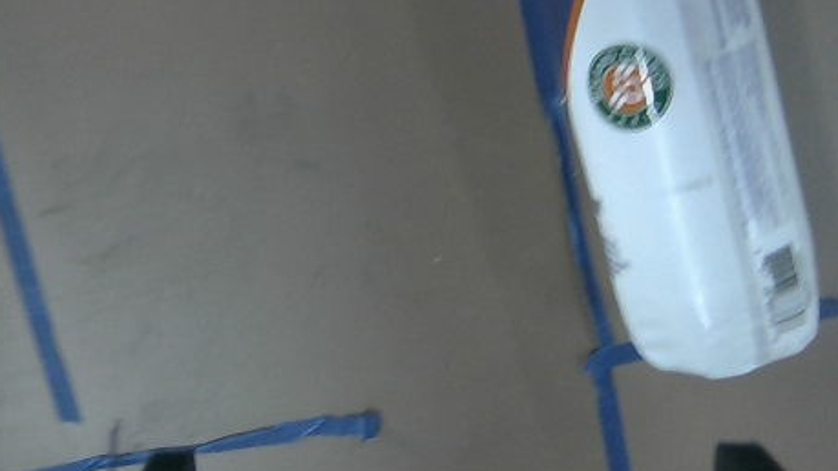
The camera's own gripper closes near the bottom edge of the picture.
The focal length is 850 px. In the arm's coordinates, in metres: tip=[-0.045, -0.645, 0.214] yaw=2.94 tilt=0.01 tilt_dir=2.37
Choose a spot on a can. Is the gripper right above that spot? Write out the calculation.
Can: at (649, 44)
Where the gripper would land: (415, 241)
Error right in the picture ≈ 0.080 m
Error up in the picture ≈ 0.082 m
Picture right, in the arm's axes = (cos(yaw), sin(yaw)) = (cos(2.94), sin(2.94)) = (-0.980, 0.200)
Picture up, in the arm's axes = (-sin(yaw), cos(yaw)) = (-0.200, -0.980)
Move = error right × picture right + error up × picture up = 0.080 × (-0.980, 0.200) + 0.082 × (-0.200, -0.980) = (-0.095, -0.064) m
Goal = tip + move = (-0.045, -0.645) + (-0.095, -0.064) = (-0.140, -0.709) m
Distance to move = √((-0.095)² + (-0.064)²) = 0.115 m
Lined up (within 0.02 m)? 0.115 ≥ 0.02, so no
